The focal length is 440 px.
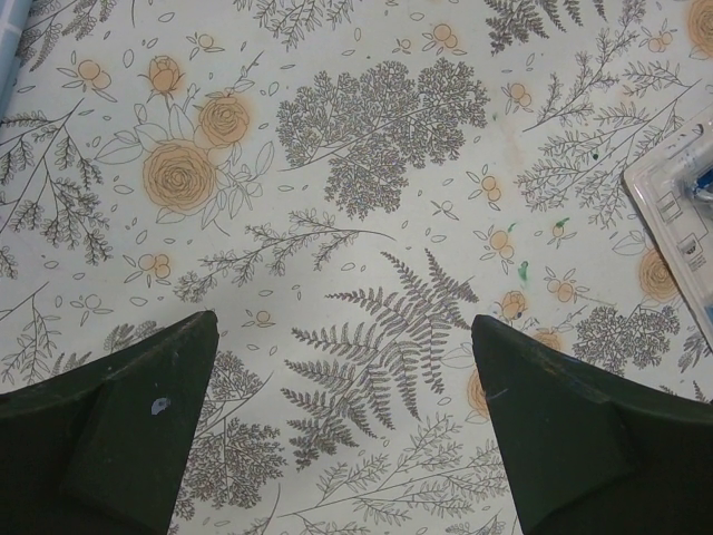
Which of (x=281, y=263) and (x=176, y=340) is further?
(x=281, y=263)

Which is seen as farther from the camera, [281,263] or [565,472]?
[281,263]

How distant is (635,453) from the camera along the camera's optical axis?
0.217 ft

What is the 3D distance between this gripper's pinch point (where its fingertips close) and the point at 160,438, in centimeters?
6.6

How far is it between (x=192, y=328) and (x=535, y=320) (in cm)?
23.7

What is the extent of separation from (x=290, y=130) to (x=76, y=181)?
121 millimetres

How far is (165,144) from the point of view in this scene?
243 mm

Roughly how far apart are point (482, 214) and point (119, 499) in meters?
0.246

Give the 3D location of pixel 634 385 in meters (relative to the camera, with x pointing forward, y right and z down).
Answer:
(0.086, 0.057, 0.023)

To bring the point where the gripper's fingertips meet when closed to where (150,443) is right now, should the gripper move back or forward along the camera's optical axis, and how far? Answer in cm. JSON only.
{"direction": "back", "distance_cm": 4.8}

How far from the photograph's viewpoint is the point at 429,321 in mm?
278

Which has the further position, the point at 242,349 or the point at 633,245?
the point at 633,245

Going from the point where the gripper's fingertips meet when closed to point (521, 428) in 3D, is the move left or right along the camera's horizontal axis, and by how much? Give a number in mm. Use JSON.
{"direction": "right", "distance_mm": 45}

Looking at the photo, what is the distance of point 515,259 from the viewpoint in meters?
0.284

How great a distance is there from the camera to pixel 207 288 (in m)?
0.253

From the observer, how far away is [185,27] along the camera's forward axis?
0.785ft

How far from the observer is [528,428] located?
10.4cm

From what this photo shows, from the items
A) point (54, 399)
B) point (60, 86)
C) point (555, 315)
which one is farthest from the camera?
point (555, 315)

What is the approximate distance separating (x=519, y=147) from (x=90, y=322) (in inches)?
10.98

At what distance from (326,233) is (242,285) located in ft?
0.192

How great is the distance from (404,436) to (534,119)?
22.0cm

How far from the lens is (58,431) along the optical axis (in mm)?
69

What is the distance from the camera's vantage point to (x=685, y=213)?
303 millimetres

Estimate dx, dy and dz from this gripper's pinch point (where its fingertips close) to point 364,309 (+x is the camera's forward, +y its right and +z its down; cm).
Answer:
(12.1, 1.2, 0.5)

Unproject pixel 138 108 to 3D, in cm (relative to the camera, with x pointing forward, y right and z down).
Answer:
(23.9, -11.5, -9.0)

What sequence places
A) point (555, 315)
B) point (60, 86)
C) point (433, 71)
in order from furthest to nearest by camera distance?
point (555, 315) → point (433, 71) → point (60, 86)

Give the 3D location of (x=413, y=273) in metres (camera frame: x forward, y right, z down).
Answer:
(0.274, 0.041, 0.001)
